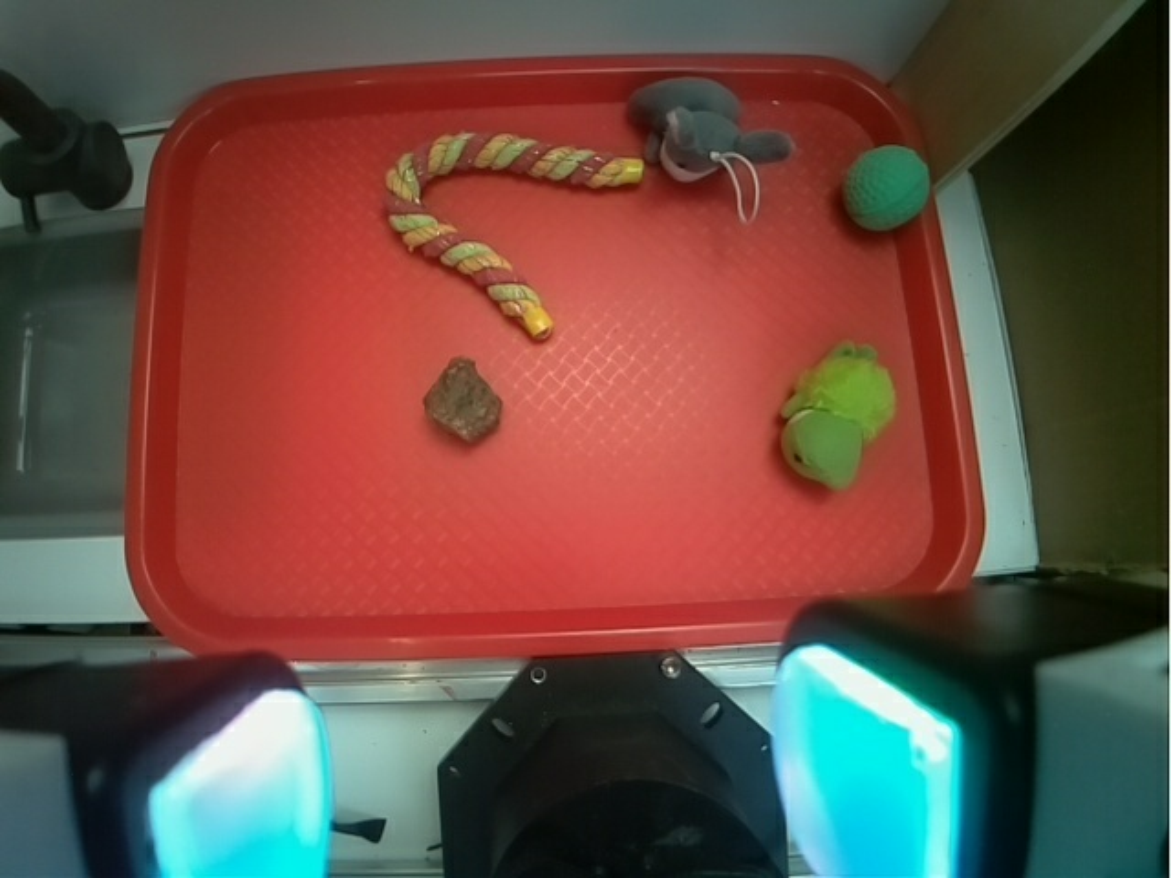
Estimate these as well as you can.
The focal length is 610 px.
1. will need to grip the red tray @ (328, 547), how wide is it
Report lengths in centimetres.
40.8cm
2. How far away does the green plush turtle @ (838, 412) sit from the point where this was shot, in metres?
0.272m
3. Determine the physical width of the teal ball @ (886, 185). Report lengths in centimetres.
4.2cm
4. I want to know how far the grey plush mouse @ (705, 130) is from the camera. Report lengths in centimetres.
27.4cm
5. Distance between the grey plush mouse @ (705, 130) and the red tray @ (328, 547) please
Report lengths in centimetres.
26.5cm
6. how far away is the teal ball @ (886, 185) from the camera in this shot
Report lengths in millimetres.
286mm
